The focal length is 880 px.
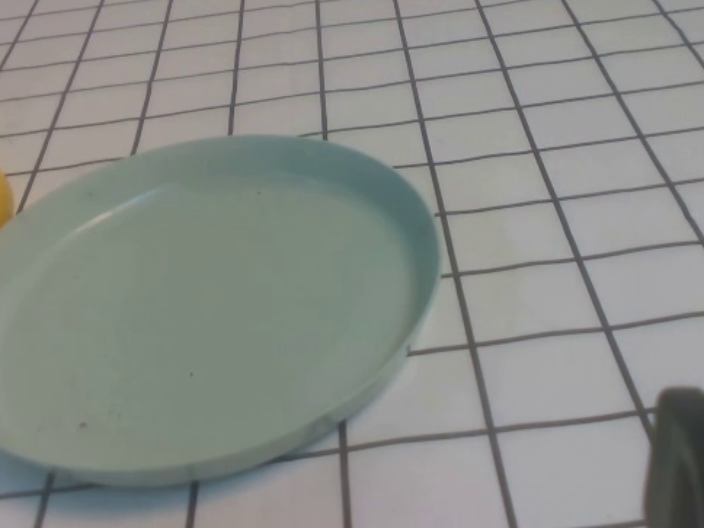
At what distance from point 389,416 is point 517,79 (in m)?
0.24

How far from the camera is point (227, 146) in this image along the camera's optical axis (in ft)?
1.36

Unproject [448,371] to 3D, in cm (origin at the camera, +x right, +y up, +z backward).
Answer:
(3.4, -3.8, -30.6)

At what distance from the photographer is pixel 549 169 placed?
396 mm

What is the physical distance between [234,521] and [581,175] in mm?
216

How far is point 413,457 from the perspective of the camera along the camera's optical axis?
0.916 feet

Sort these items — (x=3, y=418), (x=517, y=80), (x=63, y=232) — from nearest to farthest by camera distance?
1. (x=3, y=418)
2. (x=63, y=232)
3. (x=517, y=80)

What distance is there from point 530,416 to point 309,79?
0.27m

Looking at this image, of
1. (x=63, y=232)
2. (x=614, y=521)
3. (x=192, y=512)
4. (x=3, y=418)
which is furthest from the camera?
(x=63, y=232)

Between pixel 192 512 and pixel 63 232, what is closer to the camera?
pixel 192 512

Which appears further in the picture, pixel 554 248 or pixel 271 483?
pixel 554 248

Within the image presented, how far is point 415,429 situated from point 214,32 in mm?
354

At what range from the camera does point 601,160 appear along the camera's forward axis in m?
0.40

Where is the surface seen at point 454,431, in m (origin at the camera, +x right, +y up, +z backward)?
(0.033, -0.055, -0.285)

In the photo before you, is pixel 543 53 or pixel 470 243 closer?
pixel 470 243

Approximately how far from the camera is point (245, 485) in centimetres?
28.1

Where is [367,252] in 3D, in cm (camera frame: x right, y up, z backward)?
(0.6, 0.5, -36.1)

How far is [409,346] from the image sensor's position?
0.30 meters

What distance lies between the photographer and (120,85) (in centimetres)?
52.0

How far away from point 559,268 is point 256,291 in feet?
0.39

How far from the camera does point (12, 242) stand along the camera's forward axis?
37.7 centimetres

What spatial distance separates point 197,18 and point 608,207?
32.7cm

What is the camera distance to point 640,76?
0.45 meters
